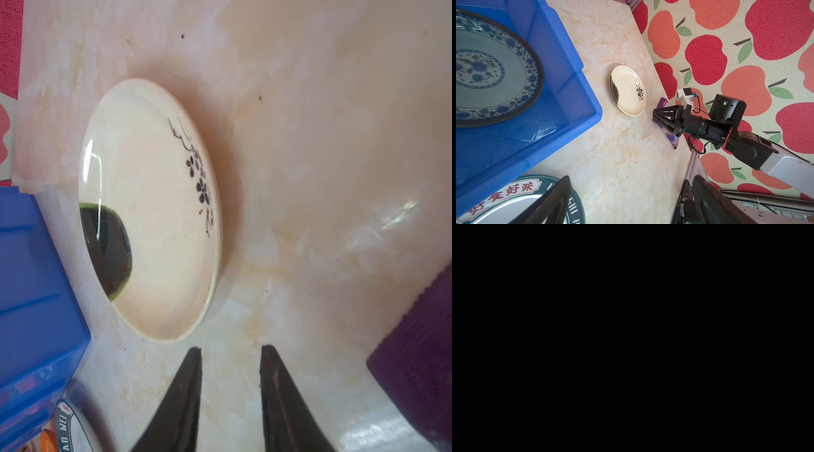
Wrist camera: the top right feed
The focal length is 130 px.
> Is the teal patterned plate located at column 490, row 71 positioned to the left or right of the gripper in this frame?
Left
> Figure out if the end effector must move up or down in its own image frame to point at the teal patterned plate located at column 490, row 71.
Up
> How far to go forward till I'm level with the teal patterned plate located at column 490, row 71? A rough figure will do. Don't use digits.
Five inches
